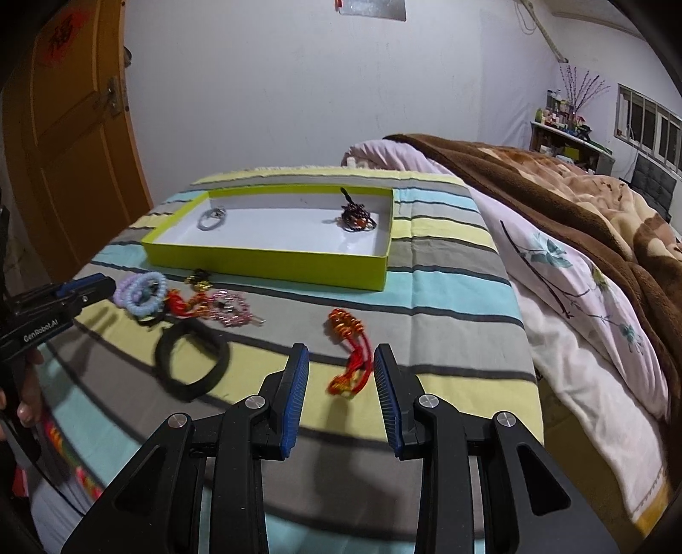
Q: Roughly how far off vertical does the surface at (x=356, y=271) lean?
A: ~1°.
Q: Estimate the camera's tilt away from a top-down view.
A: ~50°.
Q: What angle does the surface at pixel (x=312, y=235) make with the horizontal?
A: ~1°.
